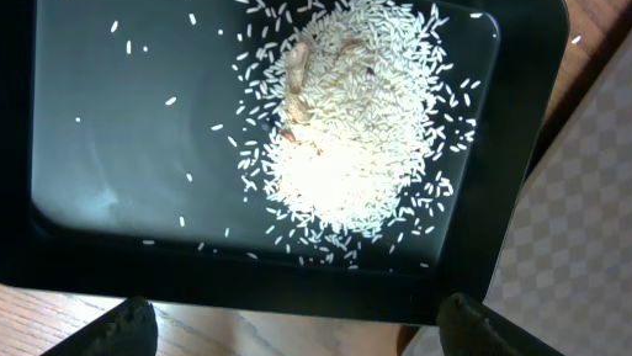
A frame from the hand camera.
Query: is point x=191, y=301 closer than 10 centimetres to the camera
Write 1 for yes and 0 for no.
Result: 0
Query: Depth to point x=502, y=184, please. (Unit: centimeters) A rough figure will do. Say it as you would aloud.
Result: Twenty-three centimetres.
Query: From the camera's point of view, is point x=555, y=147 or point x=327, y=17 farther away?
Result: Point x=555, y=147.
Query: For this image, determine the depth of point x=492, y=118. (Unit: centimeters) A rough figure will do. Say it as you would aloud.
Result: Twenty-four centimetres.
